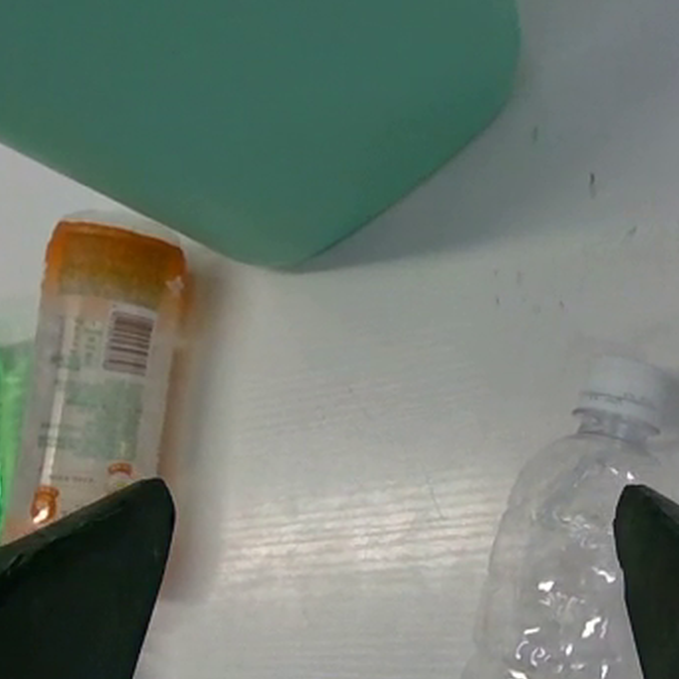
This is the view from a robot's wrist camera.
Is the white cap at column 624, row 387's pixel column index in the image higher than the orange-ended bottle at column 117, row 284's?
yes
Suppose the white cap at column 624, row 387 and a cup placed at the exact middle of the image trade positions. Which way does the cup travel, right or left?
right
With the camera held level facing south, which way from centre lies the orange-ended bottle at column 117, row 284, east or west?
east
